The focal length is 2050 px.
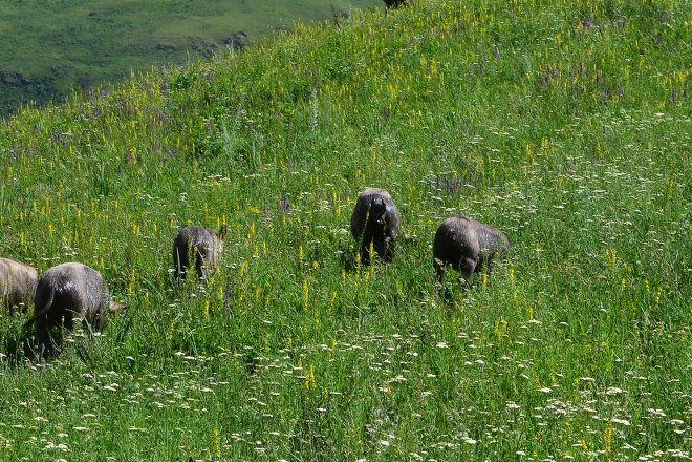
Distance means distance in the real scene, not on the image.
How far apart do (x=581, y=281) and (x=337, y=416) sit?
4.32m

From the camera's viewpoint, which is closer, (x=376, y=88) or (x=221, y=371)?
(x=221, y=371)

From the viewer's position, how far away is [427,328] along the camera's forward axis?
1509 centimetres

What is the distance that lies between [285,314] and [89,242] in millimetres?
4620

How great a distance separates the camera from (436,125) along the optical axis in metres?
26.1

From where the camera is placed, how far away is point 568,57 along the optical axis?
28.3 m

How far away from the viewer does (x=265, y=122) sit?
1126 inches

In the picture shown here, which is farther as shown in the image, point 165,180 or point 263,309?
point 165,180

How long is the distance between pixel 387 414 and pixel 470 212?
27.1ft

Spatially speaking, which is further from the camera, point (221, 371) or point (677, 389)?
point (221, 371)

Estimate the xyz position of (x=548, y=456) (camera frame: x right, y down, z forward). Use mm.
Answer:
(1024, 1137, 10390)

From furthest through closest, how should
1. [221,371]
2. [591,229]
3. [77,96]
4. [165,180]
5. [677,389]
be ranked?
1. [77,96]
2. [165,180]
3. [591,229]
4. [221,371]
5. [677,389]

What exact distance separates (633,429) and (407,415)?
157 cm

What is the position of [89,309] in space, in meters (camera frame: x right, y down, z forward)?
(-2.10, 0.64, 16.67)

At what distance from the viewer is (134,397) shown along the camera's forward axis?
44.7 ft

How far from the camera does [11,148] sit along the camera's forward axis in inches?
1207

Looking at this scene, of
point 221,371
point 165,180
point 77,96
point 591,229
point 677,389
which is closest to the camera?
point 677,389

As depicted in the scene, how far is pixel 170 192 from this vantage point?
80.9ft

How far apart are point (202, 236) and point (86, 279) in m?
2.14

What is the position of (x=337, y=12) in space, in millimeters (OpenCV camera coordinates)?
(-173, -4147, 39047)

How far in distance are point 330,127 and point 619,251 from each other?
421 inches

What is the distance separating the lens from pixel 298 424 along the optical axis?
1212 cm

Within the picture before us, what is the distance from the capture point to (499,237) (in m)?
17.6
